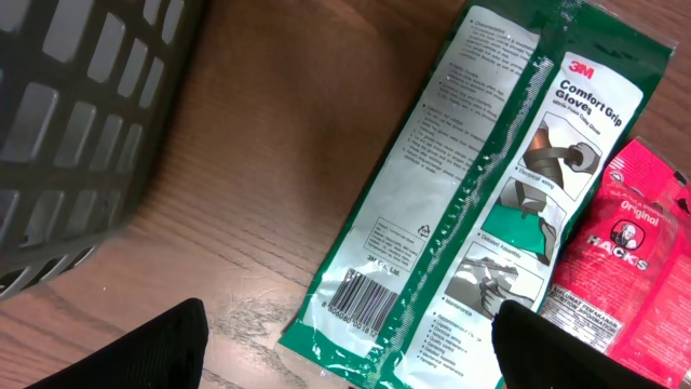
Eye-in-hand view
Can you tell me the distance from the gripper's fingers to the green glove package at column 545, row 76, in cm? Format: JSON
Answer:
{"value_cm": 21.3}
